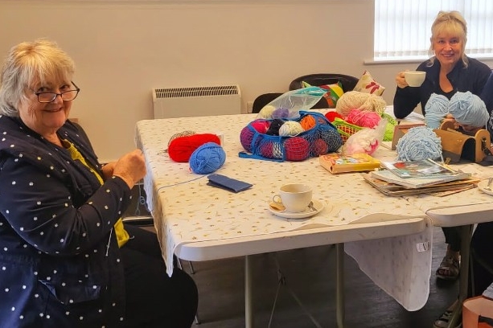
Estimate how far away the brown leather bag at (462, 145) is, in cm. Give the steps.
Opposite edges: (435, 133), (489, 133)
Real span: about 17.9 cm
Span in the image = 489 - 435 = 54 px
Focal length: about 600 px
Depth = focal length * real span / span in the image = 600 * 17.9 / 54 = 198.9 cm
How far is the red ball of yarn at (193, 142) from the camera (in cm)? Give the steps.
Opposite edges: (169, 159), (216, 134)
Real span: about 18.0 cm
Span in the image = sqrt((216 - 169)^2 + (159 - 134)^2) = 53 px
Depth = focal length * real span / span in the image = 600 * 18.0 / 53 = 203.8 cm
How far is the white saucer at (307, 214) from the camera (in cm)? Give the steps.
Opposite edges: (268, 211), (324, 206)
Real span: about 13.8 cm
Span in the image = sqrt((324 - 268)^2 + (211 - 206)^2) = 56 px
Depth = focal length * real span / span in the image = 600 * 13.8 / 56 = 147.9 cm
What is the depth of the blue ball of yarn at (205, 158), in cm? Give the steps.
Opposite edges: (188, 159), (225, 159)
Real span: about 11.7 cm
Span in the image = 225 - 188 = 37 px
Depth = focal length * real span / span in the image = 600 * 11.7 / 37 = 189.7 cm
